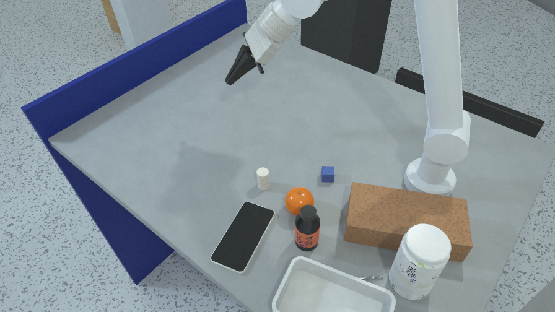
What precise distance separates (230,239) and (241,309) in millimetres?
897

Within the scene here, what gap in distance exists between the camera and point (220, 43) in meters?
1.36

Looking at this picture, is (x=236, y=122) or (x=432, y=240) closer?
(x=432, y=240)

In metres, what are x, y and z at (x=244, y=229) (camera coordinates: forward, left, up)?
(0.826, 0.069, -0.155)

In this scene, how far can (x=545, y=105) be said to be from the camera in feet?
7.89

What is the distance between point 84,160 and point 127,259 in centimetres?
69.1

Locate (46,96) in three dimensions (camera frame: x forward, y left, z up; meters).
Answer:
(1.000, 0.592, 0.151)

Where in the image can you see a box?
(400, 212)

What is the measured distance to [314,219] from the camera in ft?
2.42

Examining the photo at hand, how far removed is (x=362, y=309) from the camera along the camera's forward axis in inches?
27.92

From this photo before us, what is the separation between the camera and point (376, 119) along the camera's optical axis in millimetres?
1065

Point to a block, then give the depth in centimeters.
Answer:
[327,174], 89.9 centimeters

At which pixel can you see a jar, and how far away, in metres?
(419, 261), 0.629 metres

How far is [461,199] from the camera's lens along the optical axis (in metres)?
0.80

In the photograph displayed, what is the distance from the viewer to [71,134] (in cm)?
105.5

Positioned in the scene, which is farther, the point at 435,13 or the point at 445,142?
the point at 445,142

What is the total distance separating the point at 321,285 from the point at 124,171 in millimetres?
548

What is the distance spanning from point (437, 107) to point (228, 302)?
1.23 meters

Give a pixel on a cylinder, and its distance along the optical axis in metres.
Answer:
[262, 178], 0.875 metres

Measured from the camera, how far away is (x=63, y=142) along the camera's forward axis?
1.03 metres
